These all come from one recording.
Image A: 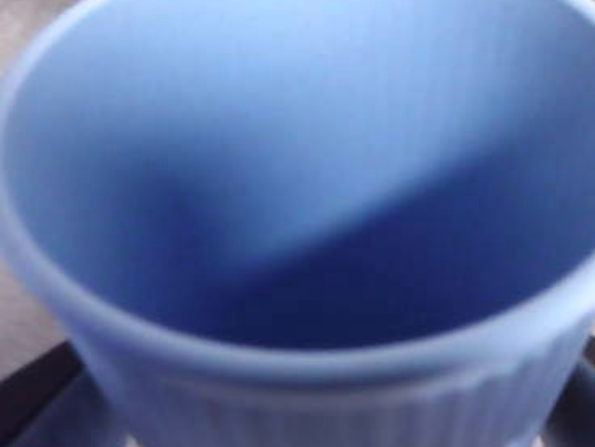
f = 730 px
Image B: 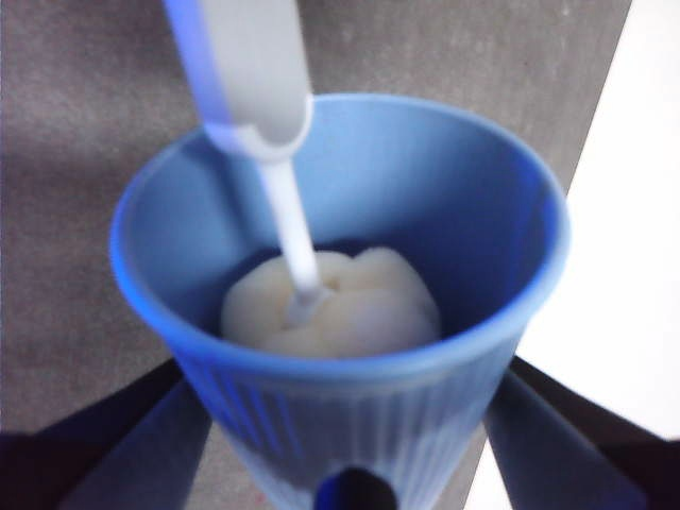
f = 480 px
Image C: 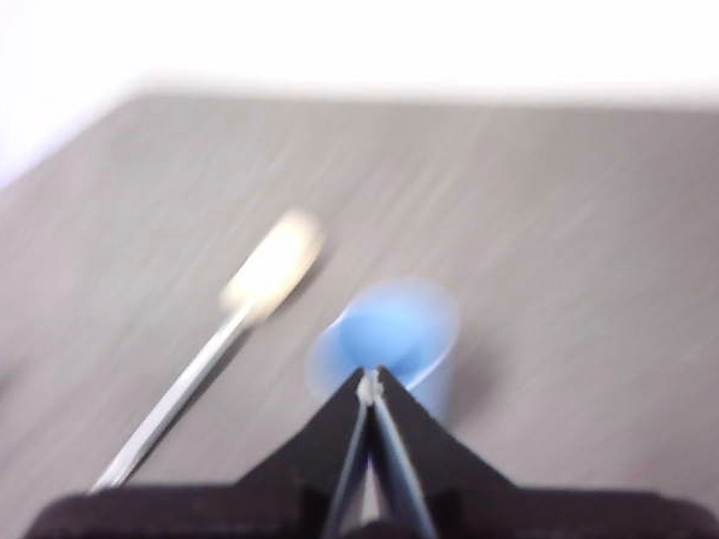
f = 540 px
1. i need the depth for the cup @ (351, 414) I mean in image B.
6cm
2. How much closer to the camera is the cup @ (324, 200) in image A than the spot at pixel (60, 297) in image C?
48cm
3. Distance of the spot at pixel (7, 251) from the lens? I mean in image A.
7cm
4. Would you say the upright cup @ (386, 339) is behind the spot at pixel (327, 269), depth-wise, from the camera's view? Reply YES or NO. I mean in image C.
NO
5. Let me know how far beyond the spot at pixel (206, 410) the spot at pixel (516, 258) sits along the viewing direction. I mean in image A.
5cm
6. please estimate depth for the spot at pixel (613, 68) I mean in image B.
55cm
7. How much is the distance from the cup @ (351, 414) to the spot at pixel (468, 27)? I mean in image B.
36cm
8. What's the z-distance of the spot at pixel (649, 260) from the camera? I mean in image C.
50cm
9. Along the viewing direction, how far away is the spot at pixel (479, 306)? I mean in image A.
13cm
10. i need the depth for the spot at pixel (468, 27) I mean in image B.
36cm
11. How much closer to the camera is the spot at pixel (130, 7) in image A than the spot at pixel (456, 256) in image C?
45cm
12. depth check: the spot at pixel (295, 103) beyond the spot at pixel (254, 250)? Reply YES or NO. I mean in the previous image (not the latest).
NO
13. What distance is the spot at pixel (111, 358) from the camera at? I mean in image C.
53cm
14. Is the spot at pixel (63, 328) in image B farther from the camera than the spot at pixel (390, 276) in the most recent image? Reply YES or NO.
NO
